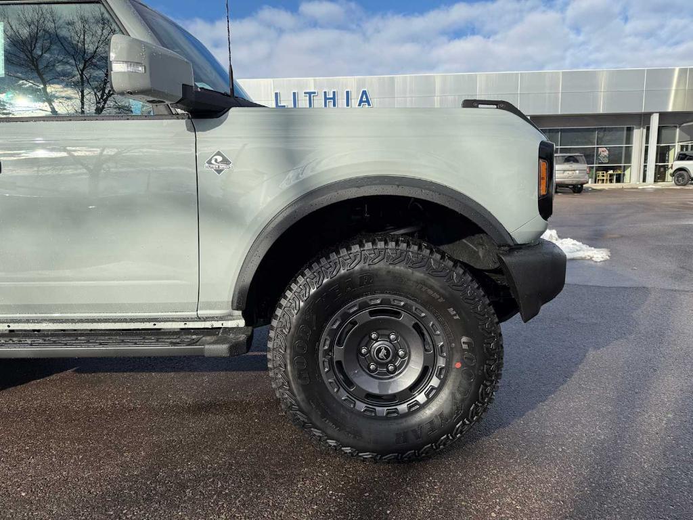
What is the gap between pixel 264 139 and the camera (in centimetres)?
220

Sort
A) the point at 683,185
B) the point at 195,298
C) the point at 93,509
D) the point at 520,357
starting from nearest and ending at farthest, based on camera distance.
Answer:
the point at 93,509 → the point at 195,298 → the point at 520,357 → the point at 683,185

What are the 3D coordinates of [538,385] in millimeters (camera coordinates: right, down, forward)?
(1247, 816, 3057)

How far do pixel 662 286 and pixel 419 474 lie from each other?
4.83m

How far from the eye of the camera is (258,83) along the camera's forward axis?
86.4 ft

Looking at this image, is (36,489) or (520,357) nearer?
(36,489)

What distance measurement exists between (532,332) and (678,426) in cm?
167

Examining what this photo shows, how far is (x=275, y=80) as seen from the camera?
26.2m

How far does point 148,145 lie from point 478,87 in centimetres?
2678

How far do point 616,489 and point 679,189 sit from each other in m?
27.7

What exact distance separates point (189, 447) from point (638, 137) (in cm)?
3385

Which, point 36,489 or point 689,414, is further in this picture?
point 689,414

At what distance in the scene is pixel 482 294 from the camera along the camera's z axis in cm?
218

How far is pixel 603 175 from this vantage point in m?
29.7

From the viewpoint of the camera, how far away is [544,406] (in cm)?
277

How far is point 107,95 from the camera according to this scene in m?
2.35

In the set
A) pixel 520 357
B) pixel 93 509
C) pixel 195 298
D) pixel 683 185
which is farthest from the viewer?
pixel 683 185

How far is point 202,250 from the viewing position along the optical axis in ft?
7.34

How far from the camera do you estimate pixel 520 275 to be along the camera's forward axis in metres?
2.22

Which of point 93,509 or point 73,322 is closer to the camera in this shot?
point 93,509

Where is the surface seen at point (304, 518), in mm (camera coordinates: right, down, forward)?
(-165, 1022, 1861)

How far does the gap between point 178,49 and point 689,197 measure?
2179 centimetres

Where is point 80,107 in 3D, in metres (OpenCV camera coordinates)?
(-1.32, -0.75, 2.33)
